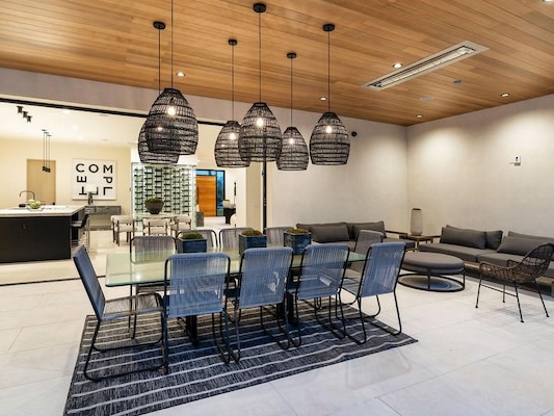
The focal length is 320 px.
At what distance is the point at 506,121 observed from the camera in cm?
571

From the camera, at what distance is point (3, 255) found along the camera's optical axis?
5.62m

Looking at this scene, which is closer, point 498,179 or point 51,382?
point 51,382

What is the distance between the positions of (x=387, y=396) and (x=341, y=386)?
31 centimetres

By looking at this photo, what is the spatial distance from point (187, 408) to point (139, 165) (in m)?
9.58

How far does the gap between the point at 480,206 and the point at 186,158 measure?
8494mm

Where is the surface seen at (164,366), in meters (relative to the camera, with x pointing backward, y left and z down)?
(-2.52, 0.87, 1.22)

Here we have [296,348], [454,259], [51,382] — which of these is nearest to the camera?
[51,382]

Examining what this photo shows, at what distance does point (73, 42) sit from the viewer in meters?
3.17

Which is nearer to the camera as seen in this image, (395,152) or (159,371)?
(159,371)

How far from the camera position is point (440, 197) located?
687cm

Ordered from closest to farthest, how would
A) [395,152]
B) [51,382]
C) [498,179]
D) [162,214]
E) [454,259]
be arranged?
1. [51,382]
2. [454,259]
3. [498,179]
4. [395,152]
5. [162,214]

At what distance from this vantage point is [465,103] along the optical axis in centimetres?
563

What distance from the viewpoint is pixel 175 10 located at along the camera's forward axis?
2.66 meters

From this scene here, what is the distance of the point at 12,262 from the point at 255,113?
5.53 meters

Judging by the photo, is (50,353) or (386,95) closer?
(50,353)

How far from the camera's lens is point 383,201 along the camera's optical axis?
7299 mm

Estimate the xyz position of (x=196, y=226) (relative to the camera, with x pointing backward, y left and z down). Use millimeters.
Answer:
(-11840, 2955, 648)

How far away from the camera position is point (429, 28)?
304 centimetres

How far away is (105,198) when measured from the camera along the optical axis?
36.4ft

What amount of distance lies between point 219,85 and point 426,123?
15.6 ft

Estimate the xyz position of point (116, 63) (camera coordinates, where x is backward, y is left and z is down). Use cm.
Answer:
(-375, 193, -173)

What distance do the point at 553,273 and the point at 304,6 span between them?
178 inches
